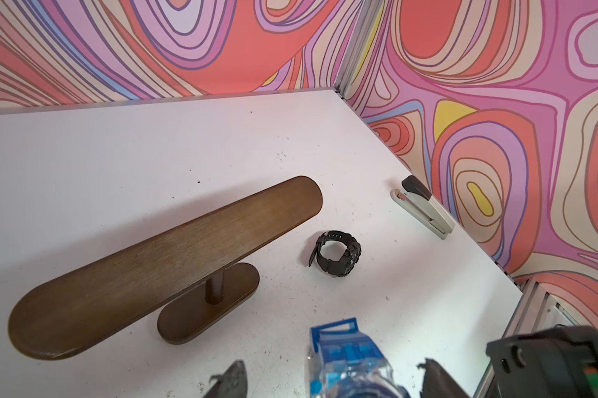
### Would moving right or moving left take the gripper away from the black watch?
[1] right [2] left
[2]

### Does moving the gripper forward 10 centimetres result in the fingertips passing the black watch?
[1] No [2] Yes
[1]

